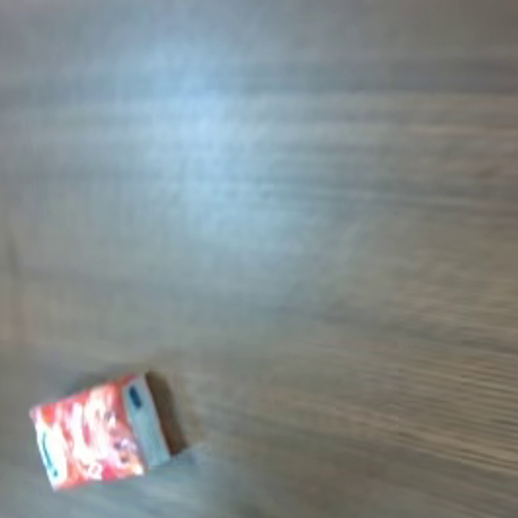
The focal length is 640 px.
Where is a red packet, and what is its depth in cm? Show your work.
Pixel: (98, 427)
Endpoints: (84, 391), (114, 480)
Span in pixels = sqrt((114 - 84)^2 + (480 - 391)^2) = 94 px
Physical span: about 5.0 cm
Distance from the camera = focal length * physical span / span in pixels = 640 * 5.0 / 94 = 34.0 cm
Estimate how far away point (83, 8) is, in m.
0.337
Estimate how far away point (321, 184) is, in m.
0.288
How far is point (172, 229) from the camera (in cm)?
33.1
